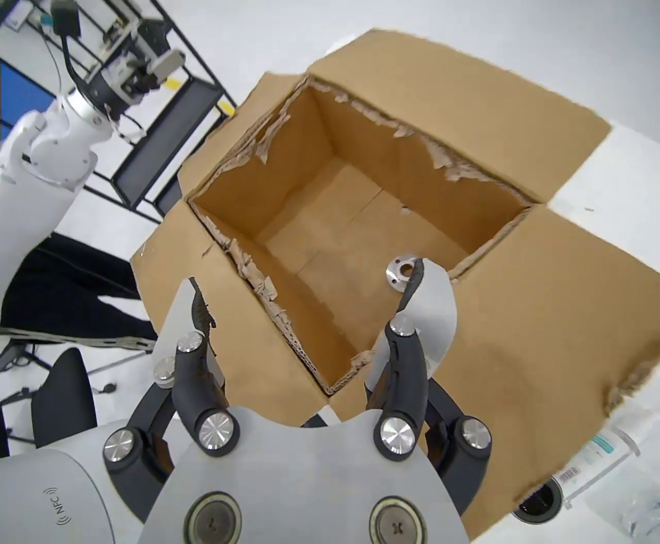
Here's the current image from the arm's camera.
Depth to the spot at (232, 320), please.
Roughly 25.6 cm.
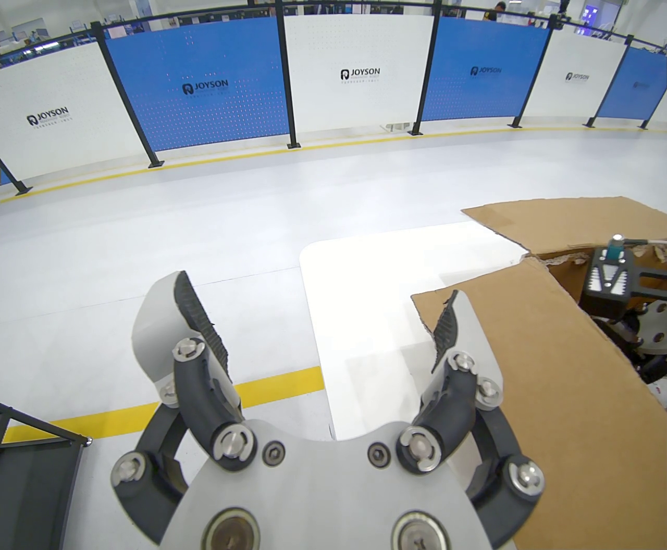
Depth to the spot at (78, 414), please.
Roughly 89.9 cm.
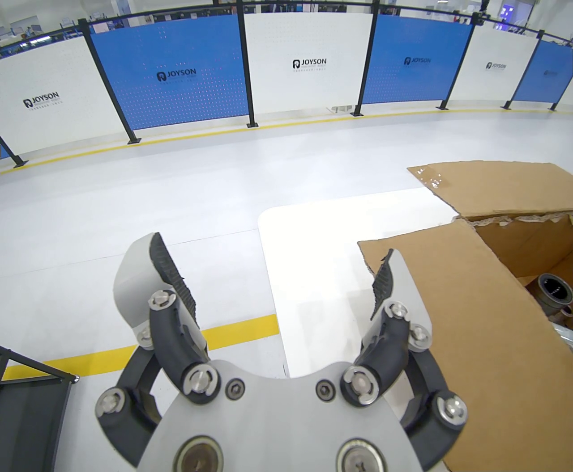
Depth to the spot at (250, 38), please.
Roughly 207.2 cm.
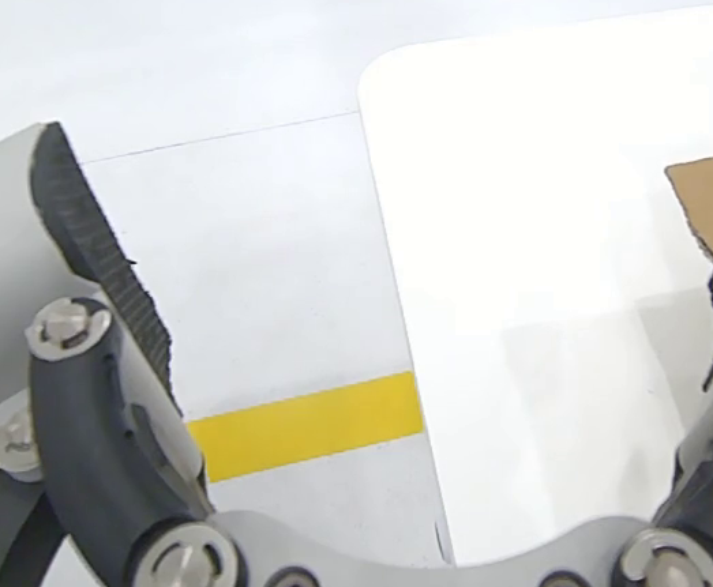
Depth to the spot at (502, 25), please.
Roughly 149.0 cm.
